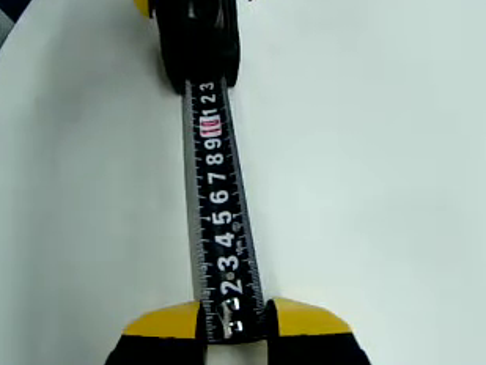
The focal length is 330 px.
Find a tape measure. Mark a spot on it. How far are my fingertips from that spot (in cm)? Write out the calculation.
Where the fingertips would meet: at (249, 297), depth ≈ 12.5 cm
Tape measure: at (231, 301), depth ≈ 11.3 cm
Forward = object depth - fingertip depth = 11.3 - 12.5 = -1.2 cm
Right of the fingertips ≈ -0.7 cm
Down from the fingertips ≈ -0.4 cm
Distance = sqrt(forward^2 + right^2 + down^2) = sqrt((-1.2)^2 + (-0.7)^2 + (-0.4)^2) = 1.4 cm
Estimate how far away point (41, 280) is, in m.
0.130
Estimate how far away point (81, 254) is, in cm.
13.9
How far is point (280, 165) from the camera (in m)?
0.164
